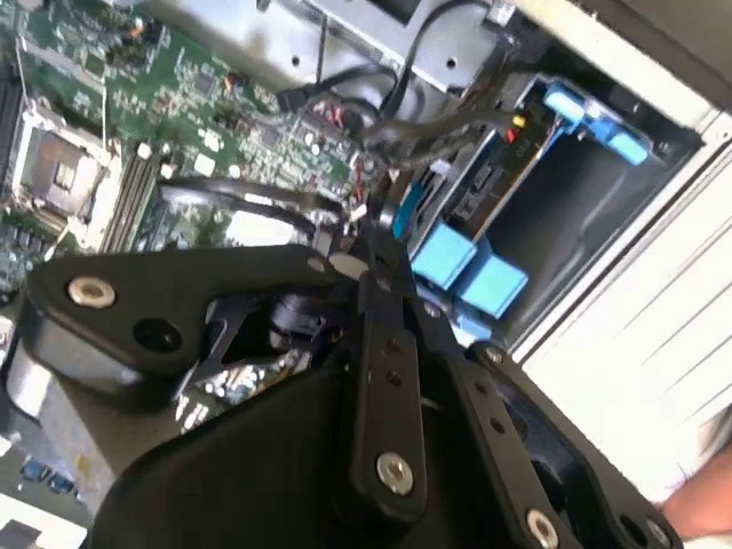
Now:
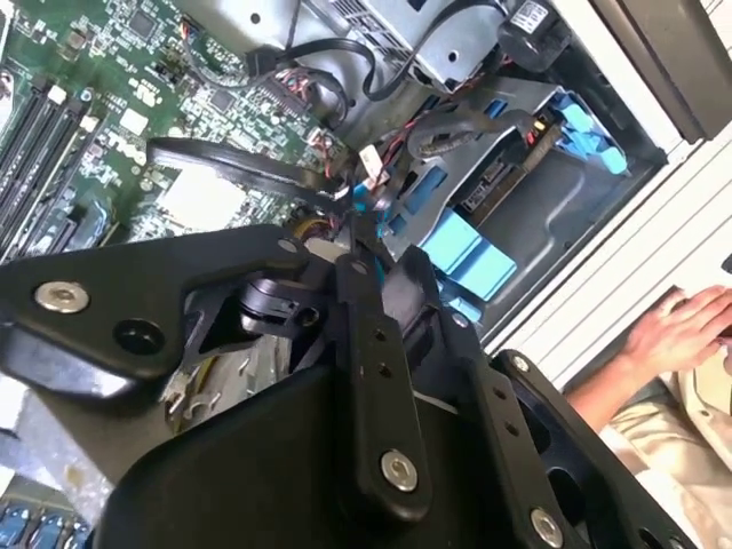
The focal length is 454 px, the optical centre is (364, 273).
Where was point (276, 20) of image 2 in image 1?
[313, 58]
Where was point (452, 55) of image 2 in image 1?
[450, 62]
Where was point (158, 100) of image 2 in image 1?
[221, 144]
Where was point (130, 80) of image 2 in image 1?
[199, 131]
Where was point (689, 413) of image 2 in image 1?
out of view
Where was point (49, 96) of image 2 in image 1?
[138, 153]
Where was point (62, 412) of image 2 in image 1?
on the gripper
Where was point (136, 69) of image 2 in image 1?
[202, 121]
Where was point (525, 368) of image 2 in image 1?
on the gripper
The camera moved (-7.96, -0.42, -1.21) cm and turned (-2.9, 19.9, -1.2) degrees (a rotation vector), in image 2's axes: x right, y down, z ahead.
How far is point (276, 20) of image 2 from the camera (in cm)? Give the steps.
In image 1: (313, 58)
Lens distortion: small
With the camera's turn undone = (313, 58) rotated by (2.9, -19.9, 1.2) degrees = (141, 1)
Shift in x = 141 - 276 = -135 px
Pixels from centre = 141 - 364 = -223 px
Depth = (focal length * move right - pixels from centre * move ahead) / shift = (454 * (-7.96) - (-223) * (-1.21)) / (-135) = (-3613.84 - 269.83) / (-135) = -3883.67 / (-135) = 28.8 cm
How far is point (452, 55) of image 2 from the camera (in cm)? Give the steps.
In image 1: (450, 62)
Lens distortion: small
With the camera's turn undone = (450, 62) rotated by (2.9, -19.9, 1.2) degrees = (296, 35)
Shift in x = 296 - 452 = -156 px
Pixels from centre = 296 - 364 = -68 px
Depth = (focal length * move right - pixels from centre * move ahead) / shift = (454 * (-7.96) - (-68) * (-1.21)) / (-156) = (-3613.84 - 82.28) / (-156) = -3696.12 / (-156) = 23.7 cm
